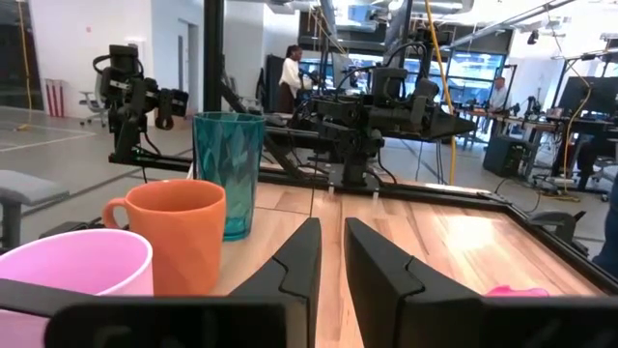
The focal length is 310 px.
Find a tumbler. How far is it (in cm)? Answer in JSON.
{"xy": [229, 169], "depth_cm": 38.2}
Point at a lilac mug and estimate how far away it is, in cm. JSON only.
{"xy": [78, 271], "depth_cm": 22.0}
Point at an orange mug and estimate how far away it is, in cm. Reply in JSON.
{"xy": [179, 232], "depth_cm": 25.6}
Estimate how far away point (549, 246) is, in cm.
57.4
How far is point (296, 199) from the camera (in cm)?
69.0
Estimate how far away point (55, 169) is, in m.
3.013
